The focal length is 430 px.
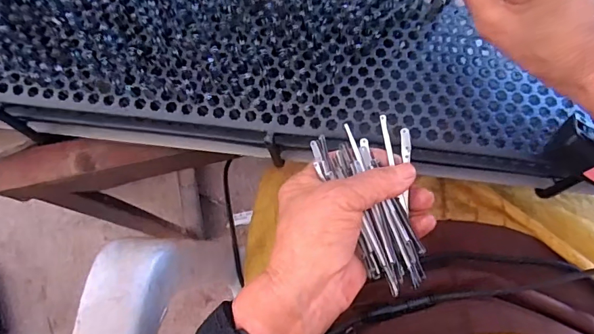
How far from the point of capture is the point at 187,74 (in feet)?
1.040

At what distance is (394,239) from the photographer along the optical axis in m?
0.268

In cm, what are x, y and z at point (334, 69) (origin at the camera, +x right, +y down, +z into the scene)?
(2.8, -7.1, 31.0)

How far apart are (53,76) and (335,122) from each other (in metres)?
0.208

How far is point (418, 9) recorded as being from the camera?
323 mm

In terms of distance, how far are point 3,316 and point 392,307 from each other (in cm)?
84.1

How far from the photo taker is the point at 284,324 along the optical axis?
22.6 cm

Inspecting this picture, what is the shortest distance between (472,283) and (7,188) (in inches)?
16.22

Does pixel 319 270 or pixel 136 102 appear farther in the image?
pixel 136 102

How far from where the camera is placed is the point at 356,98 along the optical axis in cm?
30.4

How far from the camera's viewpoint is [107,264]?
0.963 feet

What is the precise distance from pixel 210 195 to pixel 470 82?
0.692 meters

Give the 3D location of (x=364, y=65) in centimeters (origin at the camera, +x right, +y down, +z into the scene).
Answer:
(5.1, -7.5, 31.1)

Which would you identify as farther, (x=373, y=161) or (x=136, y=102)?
(x=136, y=102)

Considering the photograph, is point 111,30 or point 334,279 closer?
point 334,279

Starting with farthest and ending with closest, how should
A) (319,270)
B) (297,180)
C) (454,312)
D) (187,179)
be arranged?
1. (187,179)
2. (454,312)
3. (297,180)
4. (319,270)

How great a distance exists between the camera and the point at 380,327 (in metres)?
0.318

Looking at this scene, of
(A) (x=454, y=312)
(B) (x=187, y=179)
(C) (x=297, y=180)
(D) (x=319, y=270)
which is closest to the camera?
(D) (x=319, y=270)

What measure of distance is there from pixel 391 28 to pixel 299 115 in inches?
3.92

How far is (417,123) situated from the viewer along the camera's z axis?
11.64 inches

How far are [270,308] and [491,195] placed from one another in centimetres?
23.8

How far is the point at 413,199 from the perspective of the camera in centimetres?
27.1

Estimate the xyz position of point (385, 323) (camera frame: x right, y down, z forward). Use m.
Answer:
(0.068, 0.117, 0.318)
